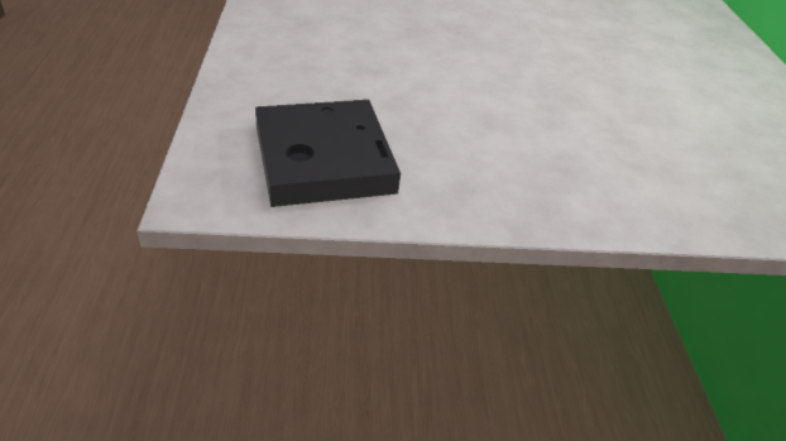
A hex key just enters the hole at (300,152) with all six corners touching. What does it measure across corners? About 3.7 centimeters
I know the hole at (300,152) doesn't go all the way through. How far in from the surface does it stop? About 1.5 centimeters
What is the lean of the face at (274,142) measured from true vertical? About 90 deg
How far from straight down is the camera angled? About 47 deg
